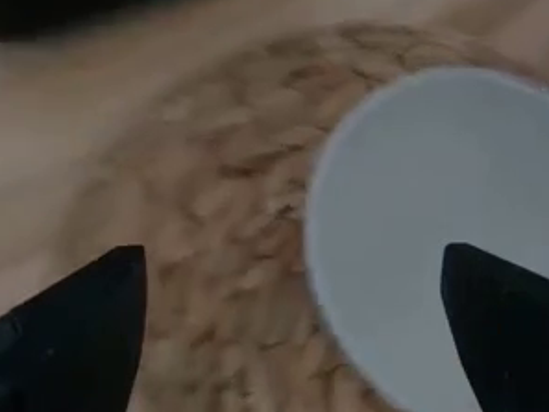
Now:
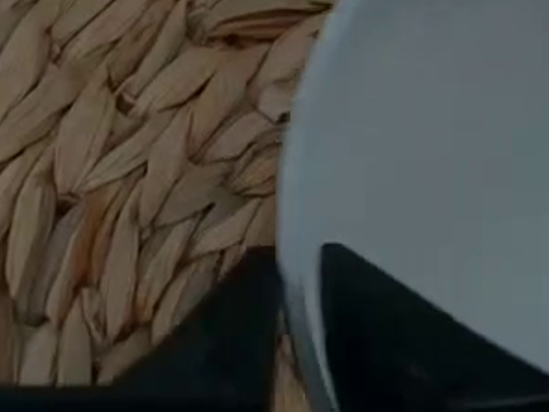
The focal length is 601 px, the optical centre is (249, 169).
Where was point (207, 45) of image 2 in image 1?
[232, 177]
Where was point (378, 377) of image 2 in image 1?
on the gripper
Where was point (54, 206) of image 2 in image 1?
[159, 274]
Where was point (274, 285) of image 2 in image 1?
on the gripper
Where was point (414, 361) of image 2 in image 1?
on the gripper
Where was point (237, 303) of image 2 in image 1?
on the gripper
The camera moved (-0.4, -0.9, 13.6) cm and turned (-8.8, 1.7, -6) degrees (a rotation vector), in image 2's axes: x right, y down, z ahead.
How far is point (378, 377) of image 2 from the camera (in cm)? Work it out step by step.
Match in image 1: it moves with the camera, so can't triangulate
Depth ~ 7.1 cm
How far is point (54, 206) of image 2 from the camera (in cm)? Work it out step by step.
Match in image 1: (159, 274)
Lens distortion: small
With the camera's turn undone = (159, 274) rotated by (8.8, -1.7, 6) degrees = (136, 170)
Shift in x = 136 - 54 = 82 px
Pixels from centre = 136 - 249 = -113 px
Depth = (focal length * move right - pixels from centre * move ahead) / shift = (601 * (-0.4) - (-113) * 13.6) / 82 = (-240.4 - (-1536.8)) / 82 = 1296.4 / 82 = 15.8 cm
